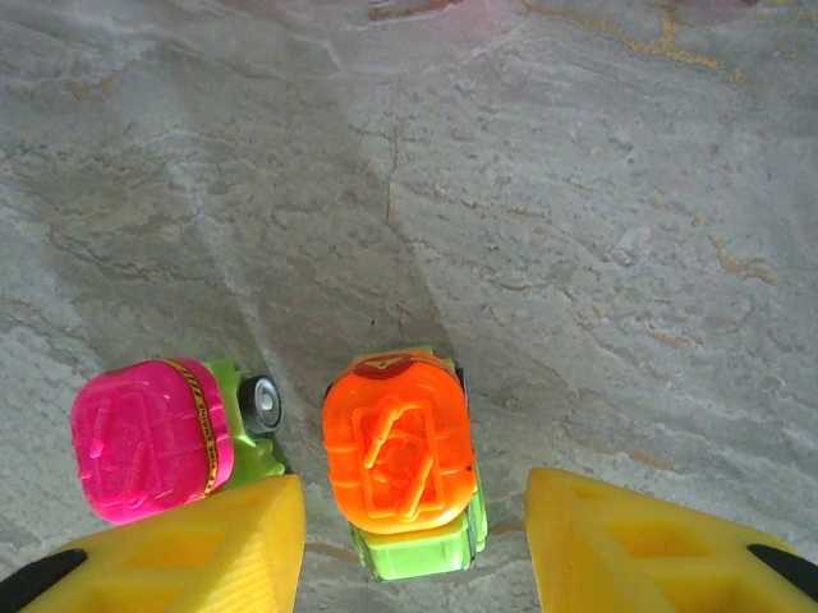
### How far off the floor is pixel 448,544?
29 mm

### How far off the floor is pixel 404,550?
30 mm

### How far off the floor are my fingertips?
24 mm

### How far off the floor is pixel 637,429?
0 mm

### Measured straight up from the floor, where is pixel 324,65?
0 mm

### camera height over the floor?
114 mm

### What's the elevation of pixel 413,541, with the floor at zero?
31 mm

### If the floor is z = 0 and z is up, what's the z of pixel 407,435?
36 mm

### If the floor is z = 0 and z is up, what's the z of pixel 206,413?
26 mm

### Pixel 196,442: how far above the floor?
30 mm

